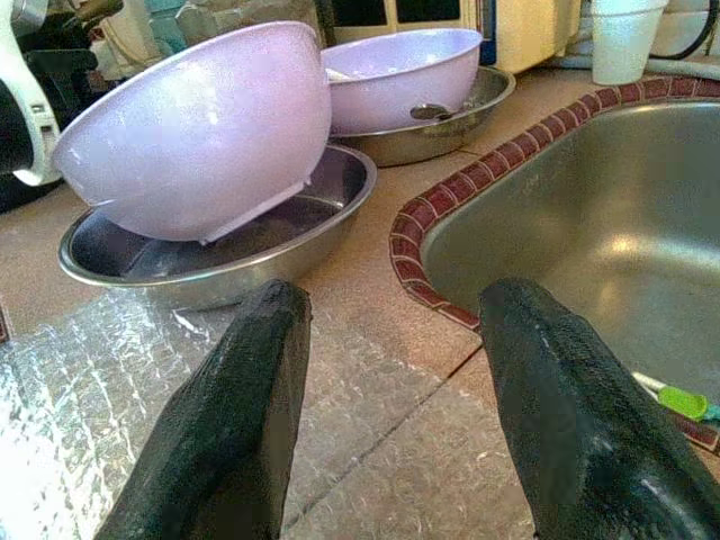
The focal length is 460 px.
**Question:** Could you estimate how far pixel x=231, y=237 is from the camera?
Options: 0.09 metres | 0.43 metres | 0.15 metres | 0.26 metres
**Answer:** 0.26 metres

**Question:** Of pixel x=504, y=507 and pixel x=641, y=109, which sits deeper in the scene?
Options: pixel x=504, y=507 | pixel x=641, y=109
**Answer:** pixel x=641, y=109

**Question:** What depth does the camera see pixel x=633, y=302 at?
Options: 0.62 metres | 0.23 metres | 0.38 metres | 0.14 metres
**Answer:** 0.38 metres

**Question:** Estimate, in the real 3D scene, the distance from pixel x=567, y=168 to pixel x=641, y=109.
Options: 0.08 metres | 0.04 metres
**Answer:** 0.08 metres

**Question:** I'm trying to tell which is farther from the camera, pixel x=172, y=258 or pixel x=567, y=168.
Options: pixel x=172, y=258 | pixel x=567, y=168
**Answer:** pixel x=567, y=168

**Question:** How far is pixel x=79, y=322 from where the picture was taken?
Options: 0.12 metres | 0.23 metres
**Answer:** 0.23 metres

